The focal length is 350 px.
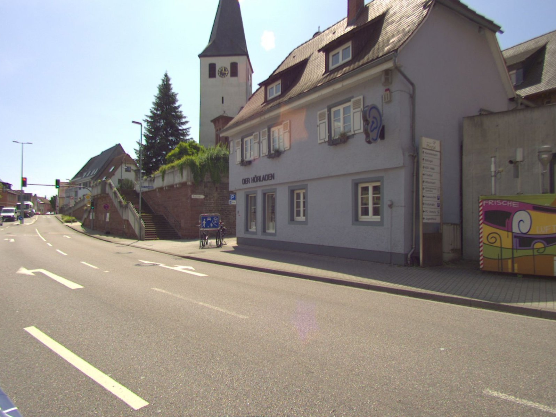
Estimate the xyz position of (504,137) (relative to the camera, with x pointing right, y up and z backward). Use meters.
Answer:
(6.77, 2.08, -10.84)

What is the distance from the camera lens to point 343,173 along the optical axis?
1165 cm

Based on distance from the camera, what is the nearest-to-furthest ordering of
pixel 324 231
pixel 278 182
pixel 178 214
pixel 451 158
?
pixel 451 158 → pixel 324 231 → pixel 278 182 → pixel 178 214

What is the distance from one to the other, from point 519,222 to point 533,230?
11.9 inches

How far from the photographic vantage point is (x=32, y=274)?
8.91 meters

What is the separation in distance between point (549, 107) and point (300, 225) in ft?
27.2

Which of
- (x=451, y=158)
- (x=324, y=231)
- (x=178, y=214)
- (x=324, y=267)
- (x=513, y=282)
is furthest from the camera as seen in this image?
(x=178, y=214)

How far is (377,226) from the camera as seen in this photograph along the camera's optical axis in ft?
35.0

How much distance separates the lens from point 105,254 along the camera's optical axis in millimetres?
15064

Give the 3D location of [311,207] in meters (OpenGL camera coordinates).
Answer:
(1.25, 0.01, -13.04)

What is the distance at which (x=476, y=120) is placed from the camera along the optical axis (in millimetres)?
11288

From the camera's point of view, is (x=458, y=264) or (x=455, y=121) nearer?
(x=458, y=264)

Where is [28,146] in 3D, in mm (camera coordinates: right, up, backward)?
(-38139, 9285, -50727)

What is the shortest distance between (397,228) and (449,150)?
127 inches

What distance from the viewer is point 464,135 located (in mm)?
11511

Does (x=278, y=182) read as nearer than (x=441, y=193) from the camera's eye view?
No

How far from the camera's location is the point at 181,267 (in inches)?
448

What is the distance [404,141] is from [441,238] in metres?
2.81

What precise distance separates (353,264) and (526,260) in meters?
4.15

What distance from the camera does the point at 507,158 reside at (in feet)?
35.3

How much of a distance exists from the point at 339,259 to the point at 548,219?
18.3 feet

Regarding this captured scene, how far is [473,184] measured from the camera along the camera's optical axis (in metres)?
11.2

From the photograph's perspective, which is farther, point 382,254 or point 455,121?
point 455,121
